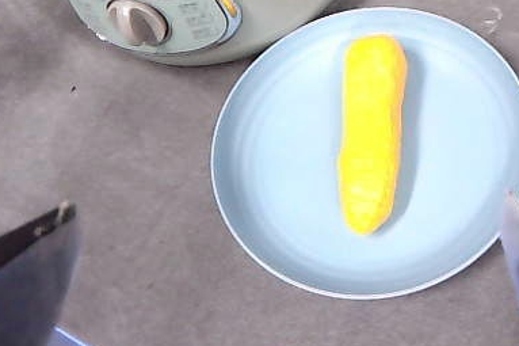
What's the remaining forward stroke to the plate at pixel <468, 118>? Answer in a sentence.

In the pointing direction, the distance still to close between the jaws and the plate at pixel <468, 118> is 24.3 cm.

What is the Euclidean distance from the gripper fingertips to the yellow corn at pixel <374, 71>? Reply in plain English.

Straight-line range from the fingertips to the yellow corn at pixel <374, 71>: 26.0 cm.

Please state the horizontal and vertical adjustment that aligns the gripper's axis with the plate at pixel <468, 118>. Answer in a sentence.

The alignment correction needed for the plate at pixel <468, 118> in gripper coordinates is 11.0 cm right and 7.8 cm down.

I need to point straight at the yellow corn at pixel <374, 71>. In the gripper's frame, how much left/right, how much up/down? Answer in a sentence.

To line the gripper up with the yellow corn at pixel <374, 71> in its own frame, it should move 5.0 cm right and 4.8 cm down.

